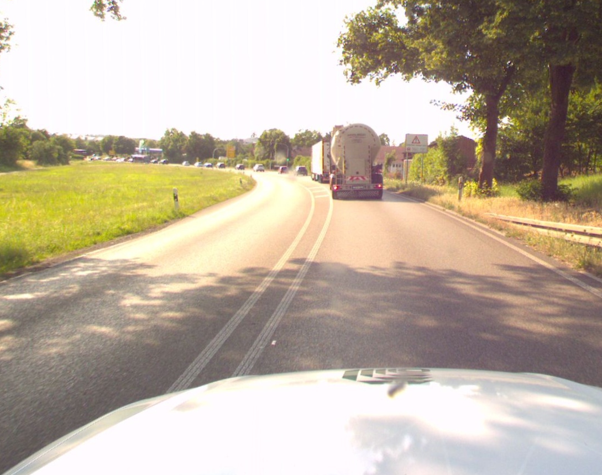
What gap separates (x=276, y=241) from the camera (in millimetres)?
11741

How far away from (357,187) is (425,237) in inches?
567

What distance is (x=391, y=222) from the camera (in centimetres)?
1489

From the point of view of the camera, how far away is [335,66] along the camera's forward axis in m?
18.1

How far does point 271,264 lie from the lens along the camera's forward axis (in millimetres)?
8975

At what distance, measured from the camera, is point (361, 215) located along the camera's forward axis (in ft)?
57.7

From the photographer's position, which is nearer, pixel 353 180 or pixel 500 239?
pixel 500 239

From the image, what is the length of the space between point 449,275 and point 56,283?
5.49 metres

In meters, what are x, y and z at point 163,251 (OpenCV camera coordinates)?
(-2.52, 0.22, 10.92)

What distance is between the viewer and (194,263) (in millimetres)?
9336

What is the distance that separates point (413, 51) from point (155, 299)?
1308 cm

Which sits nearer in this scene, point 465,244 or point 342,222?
point 465,244

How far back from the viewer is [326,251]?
32.9 feet

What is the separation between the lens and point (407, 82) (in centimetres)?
2222

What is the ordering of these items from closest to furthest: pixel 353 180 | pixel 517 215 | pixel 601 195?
1. pixel 517 215
2. pixel 601 195
3. pixel 353 180

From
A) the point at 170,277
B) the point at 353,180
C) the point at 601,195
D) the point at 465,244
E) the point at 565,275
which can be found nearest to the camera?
the point at 565,275

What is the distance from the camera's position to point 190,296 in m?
6.90

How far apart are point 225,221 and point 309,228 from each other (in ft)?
12.4

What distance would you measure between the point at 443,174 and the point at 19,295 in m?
30.6

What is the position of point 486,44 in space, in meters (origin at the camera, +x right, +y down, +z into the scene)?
(4.79, -4.84, 12.69)

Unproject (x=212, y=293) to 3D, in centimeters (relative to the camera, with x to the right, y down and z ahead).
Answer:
(-102, 65, 700)

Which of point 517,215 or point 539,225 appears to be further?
point 517,215

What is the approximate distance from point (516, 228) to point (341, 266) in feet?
17.2
